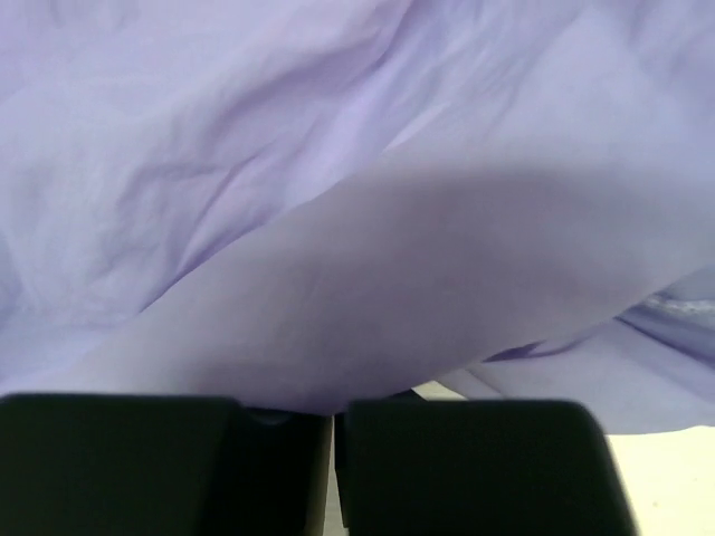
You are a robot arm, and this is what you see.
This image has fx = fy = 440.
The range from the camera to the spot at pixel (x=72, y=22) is 159 mm.
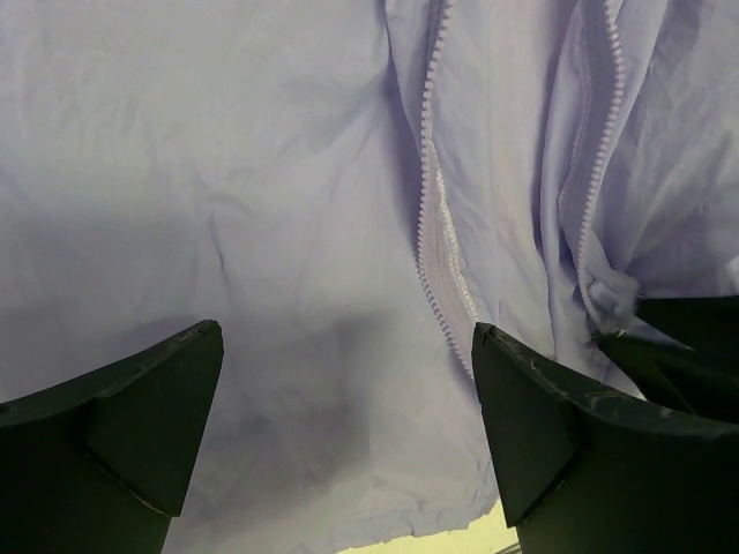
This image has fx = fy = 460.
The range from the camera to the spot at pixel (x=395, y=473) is 254 mm.
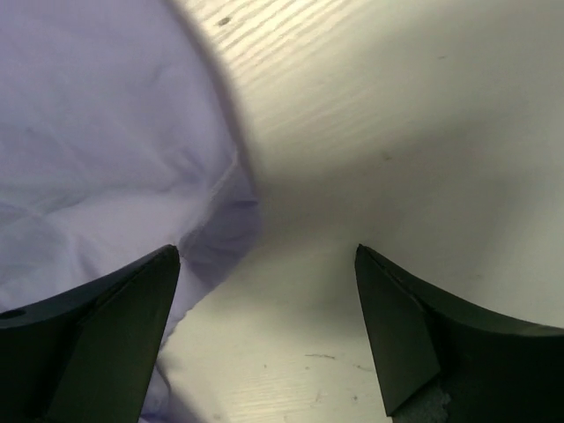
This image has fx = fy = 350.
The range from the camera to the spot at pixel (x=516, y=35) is 102 mm.
